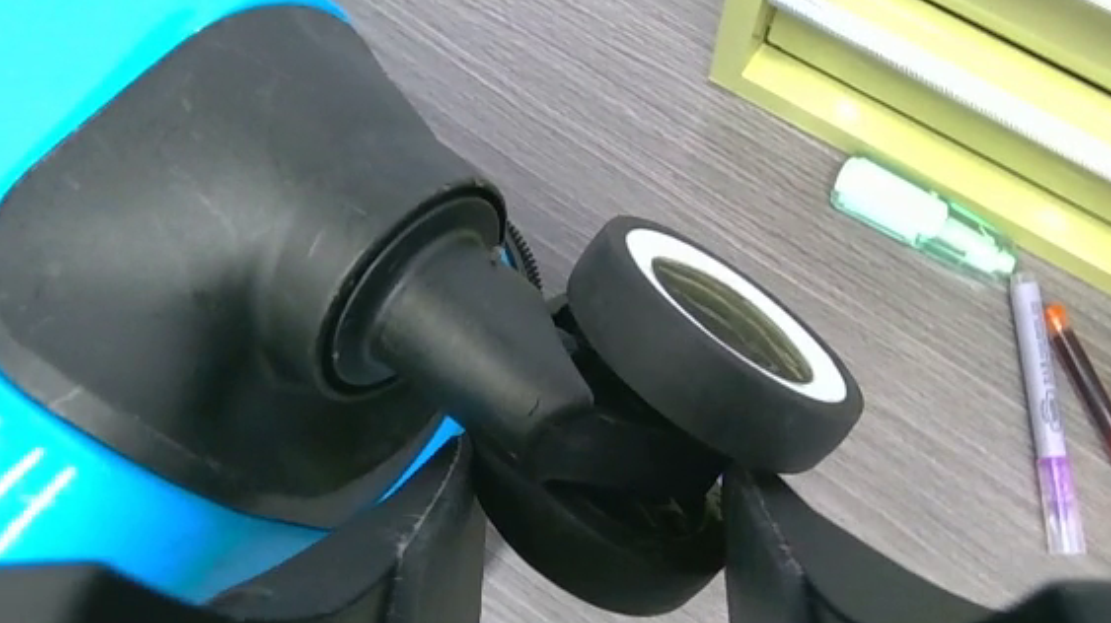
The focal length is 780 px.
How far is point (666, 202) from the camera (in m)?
0.339
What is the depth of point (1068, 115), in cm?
27.1
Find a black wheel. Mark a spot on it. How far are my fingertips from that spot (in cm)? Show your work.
Where the fingertips would meet: pixel (612, 461), depth ≈ 14.9 cm
Black wheel: pixel (699, 340), depth ≈ 11.7 cm
Ahead = object depth − fingertip depth = 11.7 − 14.9 = -3.2 cm
Right of the fingertips ≈ 1.4 cm
Down from the fingertips ≈ -2.2 cm
Distance = √(ahead² + right² + down²) = √((-3.2)² + 1.4² + (-2.2)²) = 4.1 cm
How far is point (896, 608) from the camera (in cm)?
7.2
